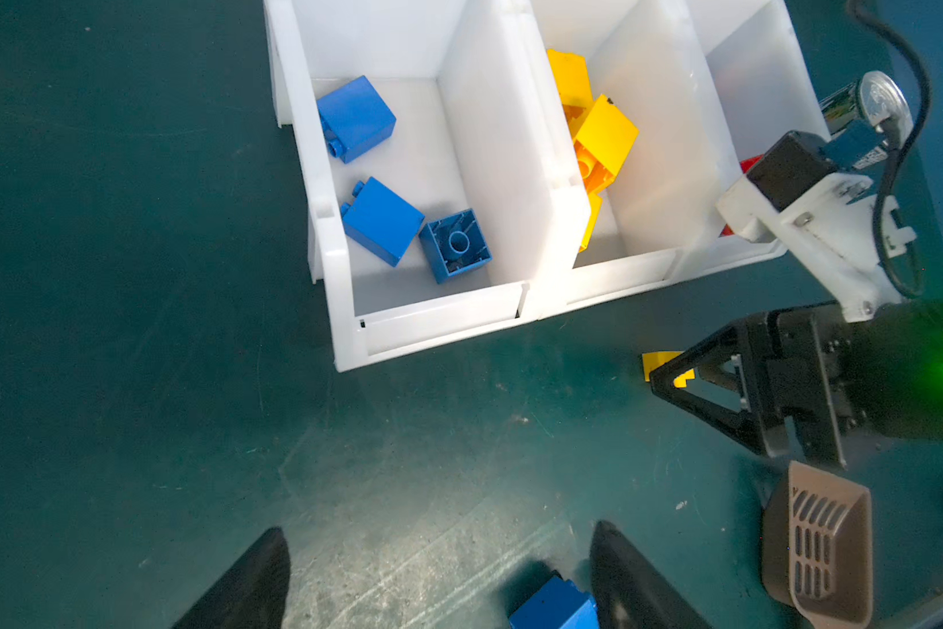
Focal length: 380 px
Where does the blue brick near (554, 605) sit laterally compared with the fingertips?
0.066 m to the right.
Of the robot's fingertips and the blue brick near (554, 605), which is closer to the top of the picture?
The robot's fingertips.
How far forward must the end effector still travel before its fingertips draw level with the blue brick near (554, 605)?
0.061 m.
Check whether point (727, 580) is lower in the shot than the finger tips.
Yes.
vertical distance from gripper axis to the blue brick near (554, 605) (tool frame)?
0.146 m down.
